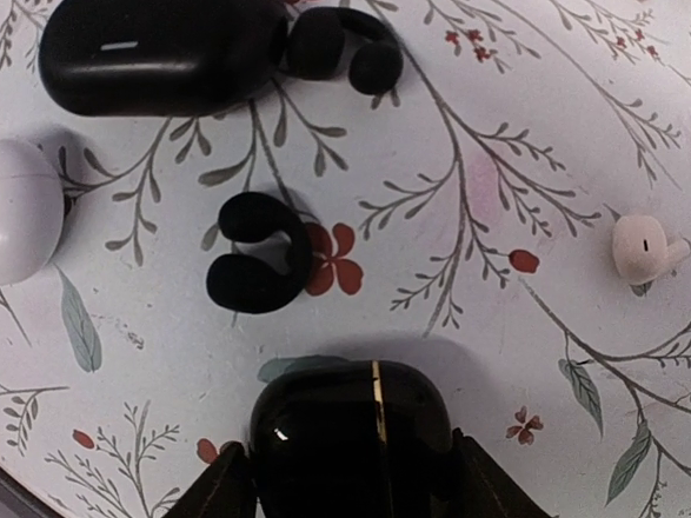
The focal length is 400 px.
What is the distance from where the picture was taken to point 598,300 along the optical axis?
9.1 centimetres

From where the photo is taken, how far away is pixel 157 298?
0.094m

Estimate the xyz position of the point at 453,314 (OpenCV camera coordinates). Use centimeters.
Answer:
(2.6, 1.3, 9.3)

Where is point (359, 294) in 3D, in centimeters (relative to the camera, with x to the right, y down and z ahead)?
(0.3, 0.8, 9.3)

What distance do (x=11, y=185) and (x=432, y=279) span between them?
106 mm

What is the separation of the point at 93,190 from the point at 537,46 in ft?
0.411

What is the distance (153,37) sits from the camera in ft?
0.223

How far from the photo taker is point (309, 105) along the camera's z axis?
90 mm

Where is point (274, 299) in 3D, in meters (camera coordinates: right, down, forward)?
(-0.015, 0.009, 0.085)

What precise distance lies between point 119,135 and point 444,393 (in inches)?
4.23

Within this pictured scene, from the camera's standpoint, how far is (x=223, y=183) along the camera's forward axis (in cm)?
9.2

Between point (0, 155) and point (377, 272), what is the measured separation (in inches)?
3.97

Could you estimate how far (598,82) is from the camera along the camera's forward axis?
88 mm

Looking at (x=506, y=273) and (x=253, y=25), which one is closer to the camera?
(x=253, y=25)

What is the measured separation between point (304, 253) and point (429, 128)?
4.1 cm

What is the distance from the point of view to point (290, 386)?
0.080 meters

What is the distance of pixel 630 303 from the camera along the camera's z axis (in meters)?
0.091

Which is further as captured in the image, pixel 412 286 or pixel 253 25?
pixel 412 286

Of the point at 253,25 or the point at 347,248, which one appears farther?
the point at 347,248

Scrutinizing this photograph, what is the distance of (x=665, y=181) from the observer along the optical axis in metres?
0.089
